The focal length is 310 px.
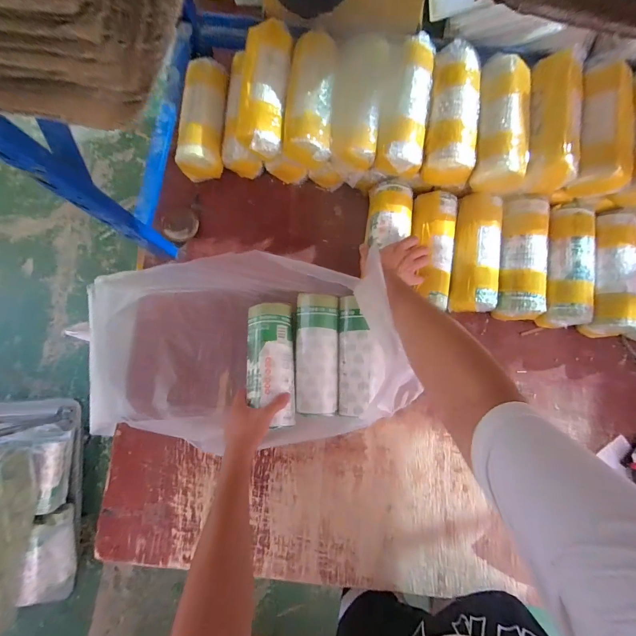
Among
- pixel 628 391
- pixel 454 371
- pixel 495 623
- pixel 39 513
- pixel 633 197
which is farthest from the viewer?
pixel 39 513

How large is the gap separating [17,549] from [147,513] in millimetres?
773

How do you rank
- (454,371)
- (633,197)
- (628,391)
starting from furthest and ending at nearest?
(628,391) > (633,197) > (454,371)

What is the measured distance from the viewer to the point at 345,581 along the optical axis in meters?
0.62

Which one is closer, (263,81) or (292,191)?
(263,81)

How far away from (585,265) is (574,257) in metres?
0.03

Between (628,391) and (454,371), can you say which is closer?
(454,371)

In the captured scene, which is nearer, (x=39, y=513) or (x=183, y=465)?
(x=183, y=465)

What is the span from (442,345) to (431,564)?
548mm

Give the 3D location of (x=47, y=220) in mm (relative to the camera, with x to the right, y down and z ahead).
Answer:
(-1406, -506, 1598)

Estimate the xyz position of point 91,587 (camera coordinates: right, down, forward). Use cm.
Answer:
(-95.5, 113.9, 129.8)

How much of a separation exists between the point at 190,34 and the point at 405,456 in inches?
40.12

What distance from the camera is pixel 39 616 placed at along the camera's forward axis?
126.8cm

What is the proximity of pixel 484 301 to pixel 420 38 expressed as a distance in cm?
53.5

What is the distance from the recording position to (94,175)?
161.7cm

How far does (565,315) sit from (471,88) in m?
0.49

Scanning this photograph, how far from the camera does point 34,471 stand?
3.383ft

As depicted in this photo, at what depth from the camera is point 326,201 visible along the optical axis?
73.4cm

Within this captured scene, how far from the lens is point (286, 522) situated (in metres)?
0.64

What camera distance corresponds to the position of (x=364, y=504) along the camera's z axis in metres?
0.64

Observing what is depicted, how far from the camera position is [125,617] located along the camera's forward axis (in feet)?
4.23

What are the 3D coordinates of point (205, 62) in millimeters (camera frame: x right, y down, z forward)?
(-246, -559, 673)

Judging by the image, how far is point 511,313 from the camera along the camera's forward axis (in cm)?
63.2
